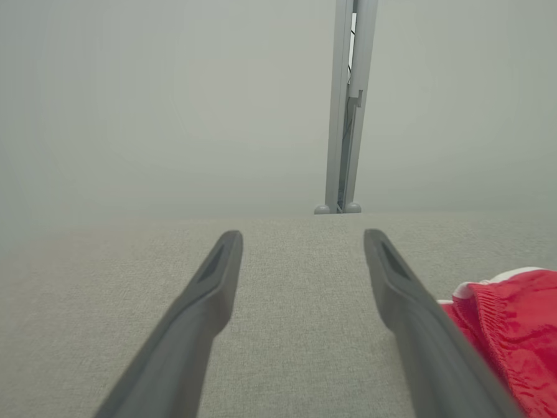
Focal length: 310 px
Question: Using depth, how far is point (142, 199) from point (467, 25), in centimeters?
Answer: Somewhere around 74.1 cm.

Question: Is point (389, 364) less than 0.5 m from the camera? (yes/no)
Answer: Yes

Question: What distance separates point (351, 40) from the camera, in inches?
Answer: It's 21.2 in away.

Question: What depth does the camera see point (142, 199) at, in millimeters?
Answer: Looks like 696 mm.

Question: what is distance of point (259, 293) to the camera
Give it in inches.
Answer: Roughly 11.6 in from the viewpoint.

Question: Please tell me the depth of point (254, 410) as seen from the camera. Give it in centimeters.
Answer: The camera is 20.3 cm from point (254, 410).

